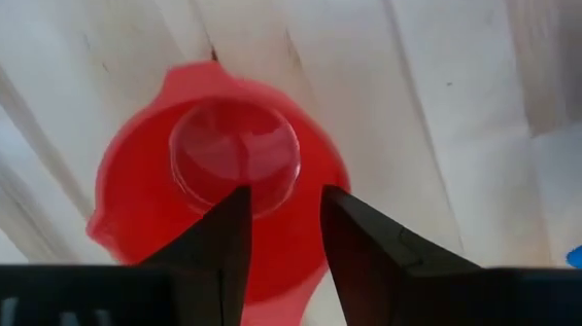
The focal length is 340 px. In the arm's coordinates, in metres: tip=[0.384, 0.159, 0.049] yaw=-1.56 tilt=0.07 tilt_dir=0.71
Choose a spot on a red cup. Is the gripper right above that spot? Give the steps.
Red cup: pixel (221, 136)
Where the gripper would land: (285, 158)
Gap right in the image: about -0.028 m
Gap up in the image: about 0.009 m
Image right, in the arm's axes = (cos(yaw), sin(yaw)) = (cos(-1.56), sin(-1.56)) = (0.011, -1.000)
Image up, in the arm's axes = (-sin(yaw), cos(yaw)) = (1.000, 0.011)
Move = gap right * image right + gap up * image up = -0.028 * (0.011, -1.000) + 0.009 * (1.000, 0.011) = (0.009, 0.028) m
Target = tip + move = (0.384, 0.159) + (0.009, 0.028) = (0.393, 0.187) m
Length of the move = sqrt(0.009^2 + 0.028^2) = 0.029 m
Lined up (within 0.02 m)? 0.029 >= 0.02, so no
